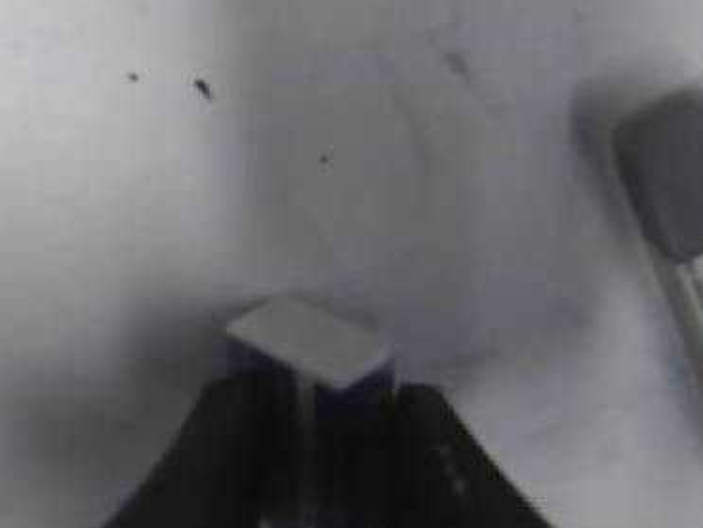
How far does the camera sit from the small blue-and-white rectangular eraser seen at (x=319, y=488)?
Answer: approximately 0.114 m
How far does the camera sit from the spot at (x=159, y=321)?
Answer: approximately 0.125 m
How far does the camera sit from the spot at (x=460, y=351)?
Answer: approximately 0.134 m
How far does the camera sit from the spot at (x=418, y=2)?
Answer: approximately 0.110 m
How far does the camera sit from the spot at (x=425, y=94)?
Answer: approximately 0.115 m
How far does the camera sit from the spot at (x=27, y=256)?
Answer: approximately 0.118 m
